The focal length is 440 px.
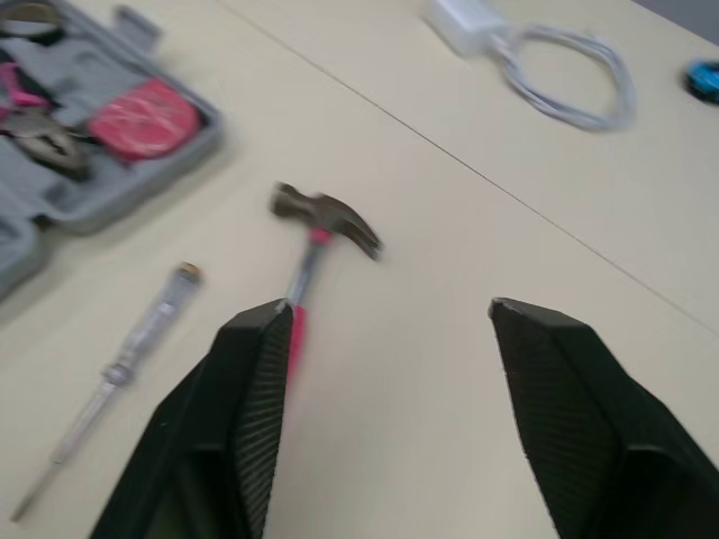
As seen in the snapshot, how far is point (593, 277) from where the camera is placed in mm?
292

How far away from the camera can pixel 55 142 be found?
0.249m

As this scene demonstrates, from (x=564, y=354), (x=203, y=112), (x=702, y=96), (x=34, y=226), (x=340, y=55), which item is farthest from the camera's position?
(x=702, y=96)

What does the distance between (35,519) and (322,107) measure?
0.290 m

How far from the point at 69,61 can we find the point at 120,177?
0.366 feet

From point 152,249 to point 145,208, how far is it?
0.098 feet

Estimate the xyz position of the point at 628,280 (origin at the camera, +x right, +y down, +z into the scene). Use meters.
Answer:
(0.182, 0.006, 0.297)

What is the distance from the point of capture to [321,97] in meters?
0.335

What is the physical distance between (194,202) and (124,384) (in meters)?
0.112

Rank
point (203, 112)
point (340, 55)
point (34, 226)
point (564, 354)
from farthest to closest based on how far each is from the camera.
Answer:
point (340, 55)
point (203, 112)
point (34, 226)
point (564, 354)

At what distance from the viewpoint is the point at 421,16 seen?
0.415 metres

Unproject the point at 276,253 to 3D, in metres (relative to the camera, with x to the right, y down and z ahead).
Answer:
(-0.049, -0.011, 0.258)

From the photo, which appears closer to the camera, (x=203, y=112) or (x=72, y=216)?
(x=72, y=216)

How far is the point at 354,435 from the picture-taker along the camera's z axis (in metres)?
0.213

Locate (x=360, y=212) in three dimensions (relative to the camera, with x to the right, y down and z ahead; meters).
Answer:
(-0.001, -0.038, 0.283)

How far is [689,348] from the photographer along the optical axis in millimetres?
277

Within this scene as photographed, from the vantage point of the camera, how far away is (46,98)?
0.878ft

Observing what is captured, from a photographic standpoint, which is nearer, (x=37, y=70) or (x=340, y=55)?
(x=37, y=70)

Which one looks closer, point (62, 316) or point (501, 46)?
point (62, 316)

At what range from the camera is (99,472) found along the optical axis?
190 mm

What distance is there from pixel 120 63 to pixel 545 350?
339mm

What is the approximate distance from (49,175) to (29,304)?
0.236 feet

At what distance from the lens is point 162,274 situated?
239 mm
